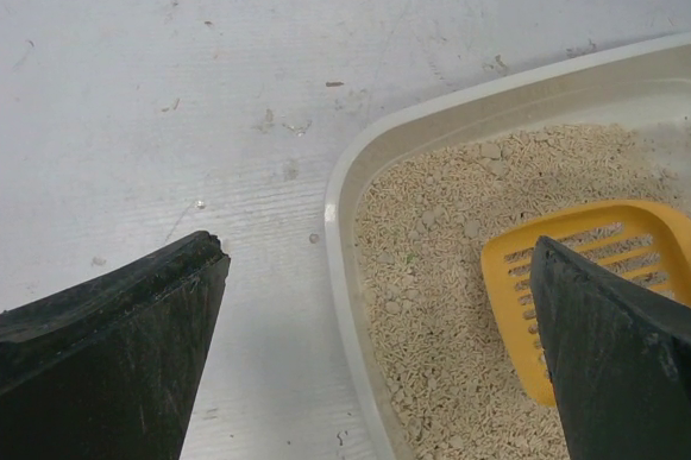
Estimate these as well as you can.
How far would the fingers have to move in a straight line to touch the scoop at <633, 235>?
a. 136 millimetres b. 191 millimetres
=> b.
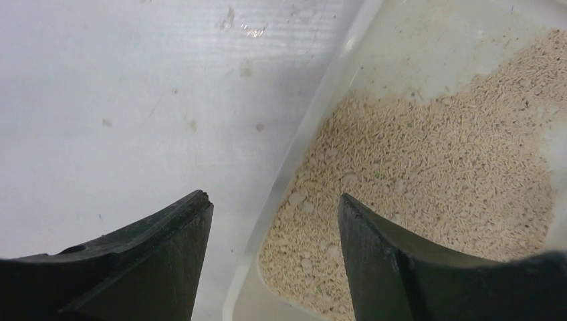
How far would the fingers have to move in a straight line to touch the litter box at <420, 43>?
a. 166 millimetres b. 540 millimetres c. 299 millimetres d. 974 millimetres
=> a.
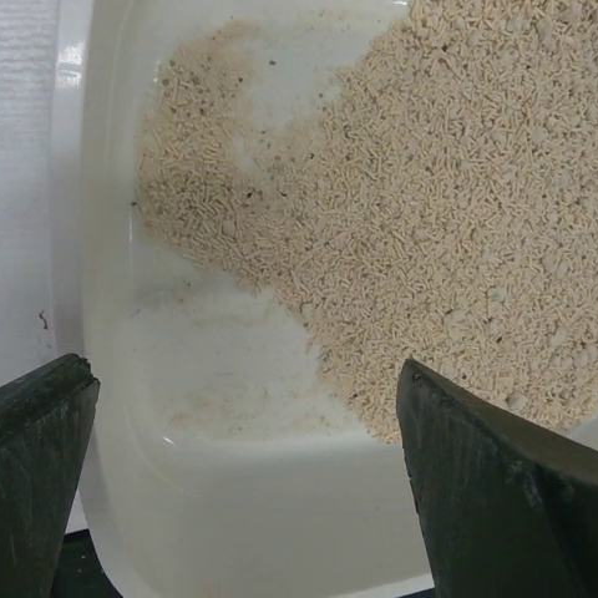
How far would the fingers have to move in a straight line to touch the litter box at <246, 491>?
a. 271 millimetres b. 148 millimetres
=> b.
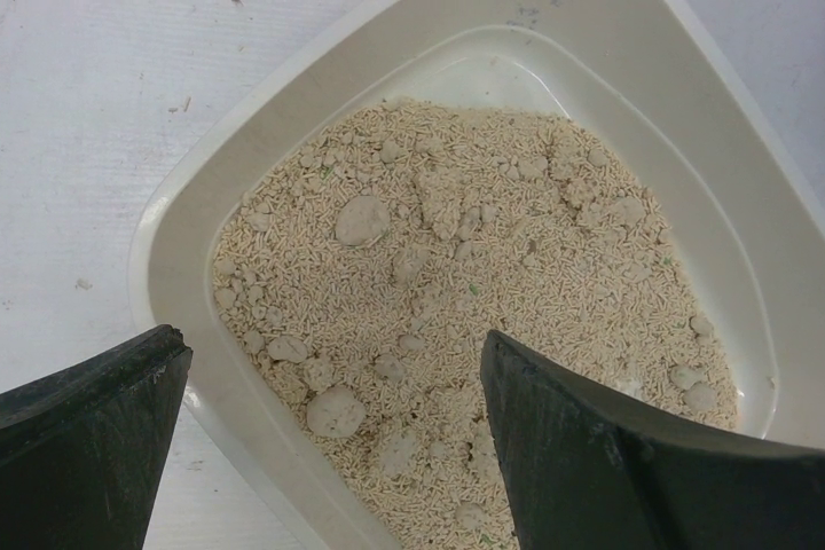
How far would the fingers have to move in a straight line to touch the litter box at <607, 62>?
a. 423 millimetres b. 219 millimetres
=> b.
